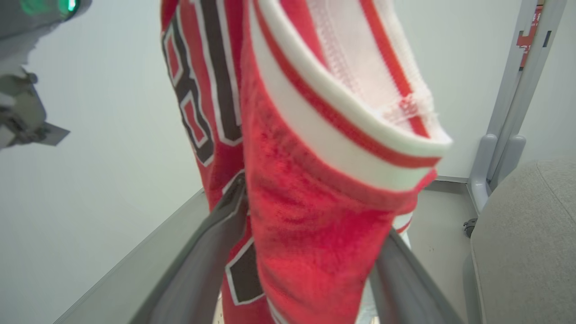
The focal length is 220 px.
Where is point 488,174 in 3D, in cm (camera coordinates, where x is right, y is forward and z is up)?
(60.5, 64.4, -3.9)

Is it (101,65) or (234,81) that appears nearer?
(234,81)

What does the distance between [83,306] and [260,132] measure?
0.885 m

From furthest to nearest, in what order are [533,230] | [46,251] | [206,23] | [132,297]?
[132,297], [46,251], [533,230], [206,23]

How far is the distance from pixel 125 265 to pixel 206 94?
86.5cm

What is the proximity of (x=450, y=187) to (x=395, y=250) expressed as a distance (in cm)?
88.9

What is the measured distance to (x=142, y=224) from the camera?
67.9 cm

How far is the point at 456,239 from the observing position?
597 millimetres

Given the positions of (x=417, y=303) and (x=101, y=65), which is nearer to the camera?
(x=417, y=303)

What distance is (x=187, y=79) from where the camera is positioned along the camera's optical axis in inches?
3.75

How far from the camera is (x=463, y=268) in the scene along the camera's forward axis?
0.529 meters

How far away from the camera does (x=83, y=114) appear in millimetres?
516

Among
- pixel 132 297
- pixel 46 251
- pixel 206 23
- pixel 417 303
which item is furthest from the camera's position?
pixel 132 297

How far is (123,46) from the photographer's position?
576 mm

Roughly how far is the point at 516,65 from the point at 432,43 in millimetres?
203

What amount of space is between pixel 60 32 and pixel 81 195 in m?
0.377

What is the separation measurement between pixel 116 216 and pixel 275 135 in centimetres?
73.7

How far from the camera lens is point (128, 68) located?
594 mm

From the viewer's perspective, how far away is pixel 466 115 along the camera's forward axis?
0.604 metres

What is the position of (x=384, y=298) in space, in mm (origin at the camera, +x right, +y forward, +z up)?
(29, 64, -40)

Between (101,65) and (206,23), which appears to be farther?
(101,65)

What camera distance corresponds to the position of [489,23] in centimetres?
49.0

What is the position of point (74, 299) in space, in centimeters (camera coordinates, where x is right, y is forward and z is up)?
(-54.3, 53.5, -35.1)
